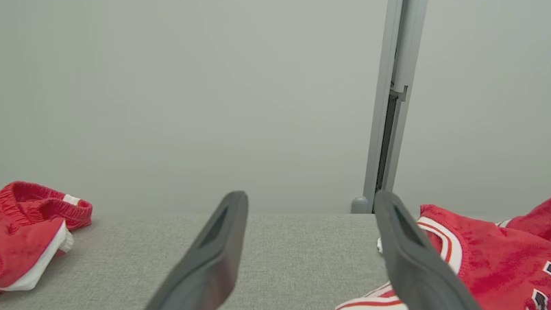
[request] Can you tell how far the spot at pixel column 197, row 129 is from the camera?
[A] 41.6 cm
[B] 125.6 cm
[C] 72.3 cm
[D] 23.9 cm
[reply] [C]
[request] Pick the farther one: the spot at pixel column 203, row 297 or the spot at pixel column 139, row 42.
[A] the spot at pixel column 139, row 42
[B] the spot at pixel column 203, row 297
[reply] [A]
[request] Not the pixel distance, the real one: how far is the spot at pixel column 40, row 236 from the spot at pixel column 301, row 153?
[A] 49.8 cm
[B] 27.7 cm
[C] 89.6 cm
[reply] [A]
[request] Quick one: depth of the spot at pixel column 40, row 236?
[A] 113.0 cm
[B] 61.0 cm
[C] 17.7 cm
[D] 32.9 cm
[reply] [D]
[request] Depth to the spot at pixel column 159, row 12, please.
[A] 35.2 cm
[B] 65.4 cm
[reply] [B]
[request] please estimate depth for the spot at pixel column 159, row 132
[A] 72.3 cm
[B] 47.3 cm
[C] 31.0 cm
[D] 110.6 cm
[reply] [A]
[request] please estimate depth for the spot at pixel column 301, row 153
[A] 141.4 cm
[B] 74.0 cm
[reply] [B]
